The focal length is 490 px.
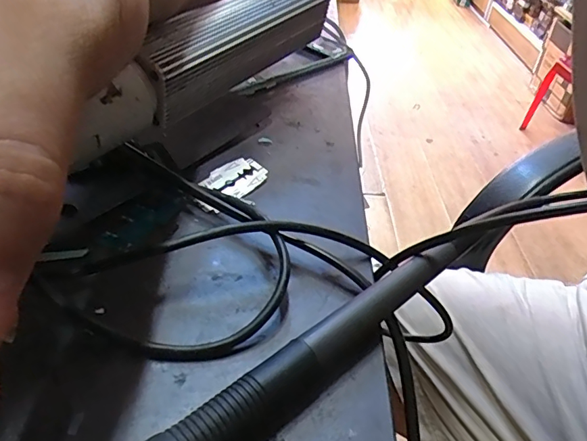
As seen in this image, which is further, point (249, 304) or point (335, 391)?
point (249, 304)

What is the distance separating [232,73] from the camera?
0.236 metres

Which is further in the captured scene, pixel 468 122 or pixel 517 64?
pixel 517 64

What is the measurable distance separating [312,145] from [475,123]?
1.959 meters

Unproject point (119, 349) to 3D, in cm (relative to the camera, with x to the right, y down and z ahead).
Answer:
(-5.6, 4.1, 15.7)

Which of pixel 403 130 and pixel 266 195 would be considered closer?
pixel 266 195

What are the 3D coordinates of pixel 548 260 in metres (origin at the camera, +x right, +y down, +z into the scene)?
(0.733, 0.114, 1.402)

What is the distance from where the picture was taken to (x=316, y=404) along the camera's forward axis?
151 mm

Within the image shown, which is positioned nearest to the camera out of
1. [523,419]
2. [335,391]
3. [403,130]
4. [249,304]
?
[335,391]

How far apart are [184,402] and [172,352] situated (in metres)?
0.017

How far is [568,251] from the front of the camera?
56.39 inches

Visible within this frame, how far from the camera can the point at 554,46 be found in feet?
6.854

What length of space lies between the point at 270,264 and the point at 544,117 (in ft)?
7.228

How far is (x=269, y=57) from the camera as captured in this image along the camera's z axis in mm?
257

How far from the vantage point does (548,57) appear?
2139 millimetres

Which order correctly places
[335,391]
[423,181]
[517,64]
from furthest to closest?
[517,64] → [423,181] → [335,391]

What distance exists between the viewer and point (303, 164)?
25.8cm

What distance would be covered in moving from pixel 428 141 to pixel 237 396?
1.872 metres

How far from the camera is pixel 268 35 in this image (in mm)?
245

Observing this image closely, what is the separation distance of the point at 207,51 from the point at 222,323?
0.389ft

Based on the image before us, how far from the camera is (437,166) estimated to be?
179.5 cm

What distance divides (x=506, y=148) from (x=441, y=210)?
1.775ft

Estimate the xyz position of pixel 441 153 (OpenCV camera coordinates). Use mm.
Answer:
(564, -257, 1858)
